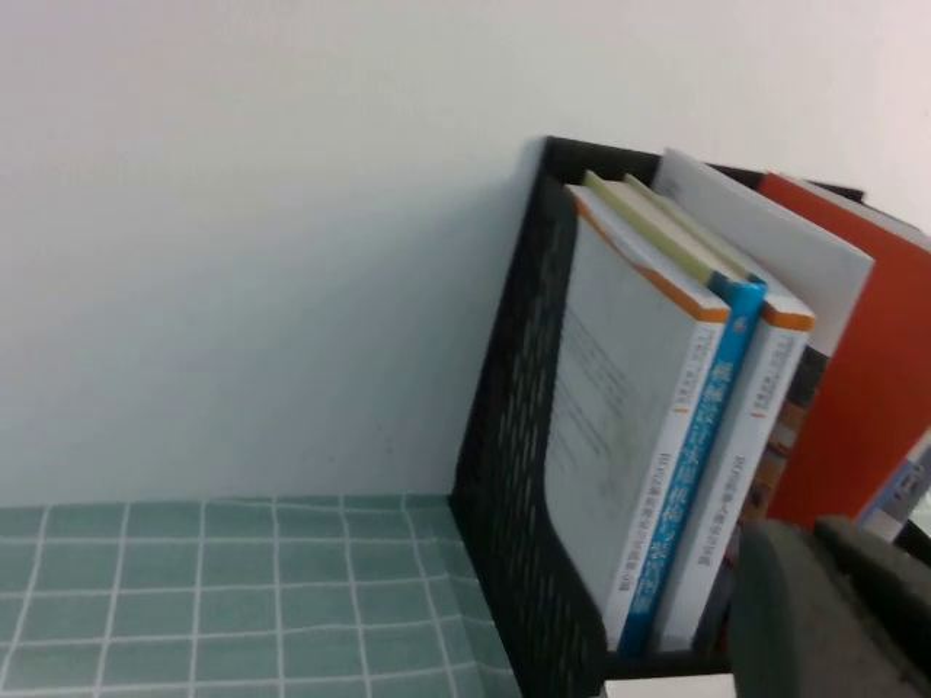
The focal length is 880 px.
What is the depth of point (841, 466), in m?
0.50
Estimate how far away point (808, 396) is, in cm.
42.3
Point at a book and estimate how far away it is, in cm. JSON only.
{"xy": [642, 323], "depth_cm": 41.9}
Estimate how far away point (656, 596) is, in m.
0.46
